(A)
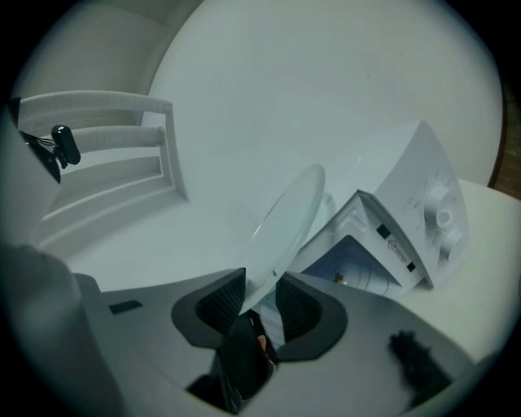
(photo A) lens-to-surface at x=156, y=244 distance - 460 millimetres
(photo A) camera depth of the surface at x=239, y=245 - 691 millimetres
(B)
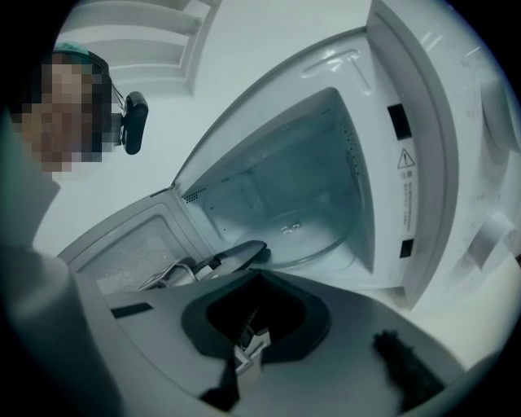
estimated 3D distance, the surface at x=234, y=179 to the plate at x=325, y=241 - 281 millimetres
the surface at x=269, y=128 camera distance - 96 millimetres
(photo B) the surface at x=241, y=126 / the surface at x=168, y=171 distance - 494 millimetres
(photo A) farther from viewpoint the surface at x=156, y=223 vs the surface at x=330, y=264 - The surface at x=156, y=223
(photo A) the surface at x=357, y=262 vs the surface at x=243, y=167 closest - The surface at x=357, y=262
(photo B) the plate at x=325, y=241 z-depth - 193 millimetres
